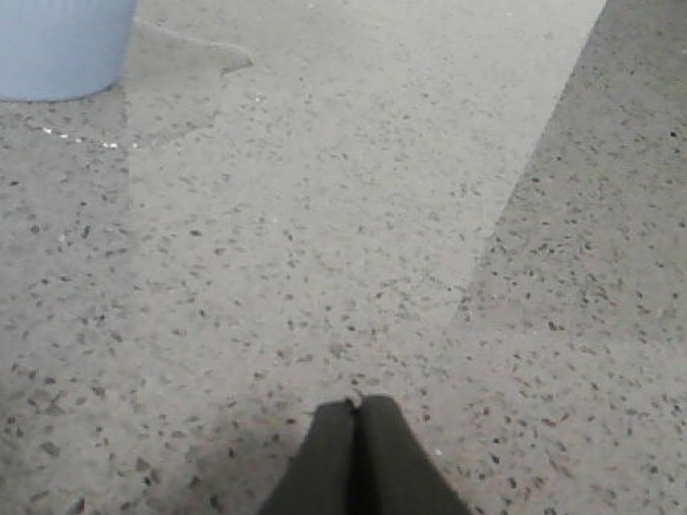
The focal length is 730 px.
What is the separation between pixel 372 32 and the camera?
0.34 metres

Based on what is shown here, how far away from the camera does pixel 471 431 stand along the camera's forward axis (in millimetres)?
161

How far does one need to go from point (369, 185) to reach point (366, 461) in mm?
146

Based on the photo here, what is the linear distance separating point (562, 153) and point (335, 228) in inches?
4.82

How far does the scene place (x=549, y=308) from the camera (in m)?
0.20

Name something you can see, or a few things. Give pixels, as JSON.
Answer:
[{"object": "water puddle", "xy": [176, 60]}]

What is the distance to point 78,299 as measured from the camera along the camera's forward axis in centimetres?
16.2

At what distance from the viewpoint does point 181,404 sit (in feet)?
0.48

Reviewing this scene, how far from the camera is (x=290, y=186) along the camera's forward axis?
21.9 cm

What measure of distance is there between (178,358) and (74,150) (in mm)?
79

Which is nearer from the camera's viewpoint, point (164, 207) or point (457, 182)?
point (164, 207)

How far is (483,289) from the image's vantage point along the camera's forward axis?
0.20 metres

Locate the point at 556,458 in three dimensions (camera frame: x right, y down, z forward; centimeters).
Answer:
(4.7, 4.4, 16.1)

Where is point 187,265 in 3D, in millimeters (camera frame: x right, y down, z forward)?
(-38, 2, 180)

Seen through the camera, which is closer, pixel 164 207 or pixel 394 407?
pixel 394 407

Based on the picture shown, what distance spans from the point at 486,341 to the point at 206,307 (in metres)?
0.07

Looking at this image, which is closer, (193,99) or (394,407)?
(394,407)

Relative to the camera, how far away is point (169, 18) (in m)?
0.29
